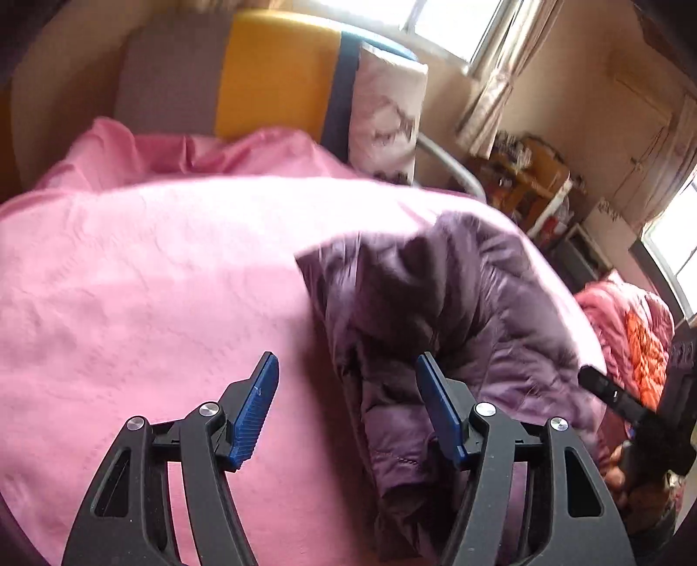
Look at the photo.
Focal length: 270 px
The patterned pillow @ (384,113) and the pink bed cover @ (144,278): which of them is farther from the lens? the patterned pillow
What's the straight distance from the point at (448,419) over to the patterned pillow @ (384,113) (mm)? 968 mm
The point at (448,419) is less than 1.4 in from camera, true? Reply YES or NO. NO
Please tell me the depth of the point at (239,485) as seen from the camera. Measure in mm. 127 mm
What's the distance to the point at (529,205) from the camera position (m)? 1.669 m
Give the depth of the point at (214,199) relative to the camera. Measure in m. 0.296 m
